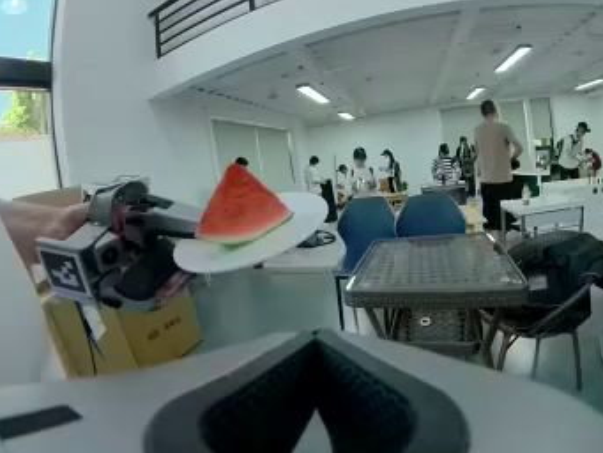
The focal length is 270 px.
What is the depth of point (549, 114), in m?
5.293
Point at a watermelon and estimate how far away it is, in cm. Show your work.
Location: (243, 211)
Opposite edges: (215, 241), (265, 185)
Size in pixels = √((265 - 215)² + (241 - 185)²) = 75 px
Physical size ≈ 6.7 cm
Distance from the camera = focal length · physical size / size in pixels = 270 · 6.7 / 75 = 24.1 cm
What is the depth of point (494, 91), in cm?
546.1
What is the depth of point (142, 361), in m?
1.251
